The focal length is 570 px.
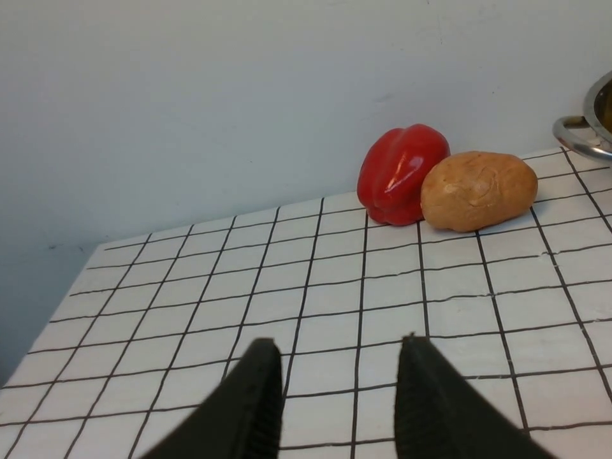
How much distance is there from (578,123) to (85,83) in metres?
0.439

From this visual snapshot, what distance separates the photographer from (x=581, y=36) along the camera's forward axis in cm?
51.0

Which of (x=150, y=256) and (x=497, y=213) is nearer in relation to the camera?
(x=497, y=213)

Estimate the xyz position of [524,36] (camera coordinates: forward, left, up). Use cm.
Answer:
(51.3, -19.5, 17.3)

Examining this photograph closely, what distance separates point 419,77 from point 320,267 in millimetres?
205

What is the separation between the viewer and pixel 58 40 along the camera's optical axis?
53.9cm

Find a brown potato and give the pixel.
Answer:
(479, 189)

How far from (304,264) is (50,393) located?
0.216 metres

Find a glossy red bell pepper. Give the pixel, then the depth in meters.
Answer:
(402,173), 0.479 meters

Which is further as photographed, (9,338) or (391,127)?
(9,338)

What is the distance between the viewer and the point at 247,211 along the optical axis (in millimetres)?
617

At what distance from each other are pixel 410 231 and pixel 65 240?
1.277 ft

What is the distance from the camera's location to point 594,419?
0.294 metres

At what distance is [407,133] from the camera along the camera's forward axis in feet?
1.632

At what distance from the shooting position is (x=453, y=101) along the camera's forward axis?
21.47 inches

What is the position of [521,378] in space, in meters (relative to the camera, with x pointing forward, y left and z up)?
(0.329, -0.125, -0.086)

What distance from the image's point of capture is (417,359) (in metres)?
0.101

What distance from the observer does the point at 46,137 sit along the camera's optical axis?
1.933 feet

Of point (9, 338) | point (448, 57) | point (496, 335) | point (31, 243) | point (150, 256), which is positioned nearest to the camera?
point (496, 335)
